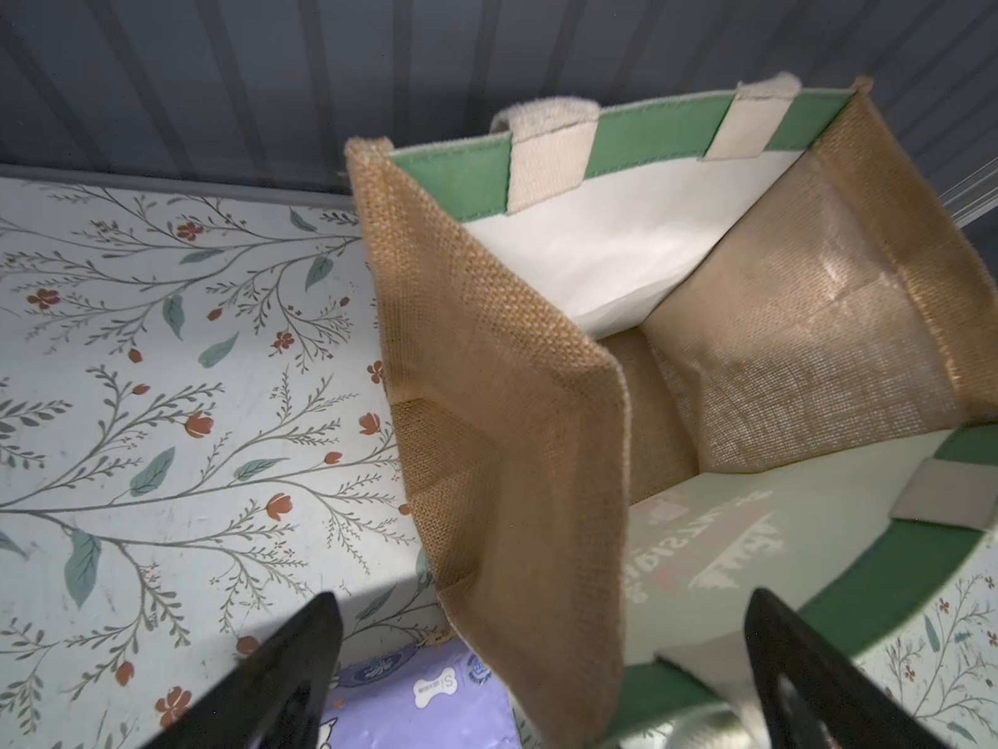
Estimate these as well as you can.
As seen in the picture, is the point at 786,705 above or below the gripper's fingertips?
below
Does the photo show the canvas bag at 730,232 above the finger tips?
yes
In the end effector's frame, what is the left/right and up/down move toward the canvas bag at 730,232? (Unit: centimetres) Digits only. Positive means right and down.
[+12.4, -4.1]
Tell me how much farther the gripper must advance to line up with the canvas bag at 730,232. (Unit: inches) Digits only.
8.7
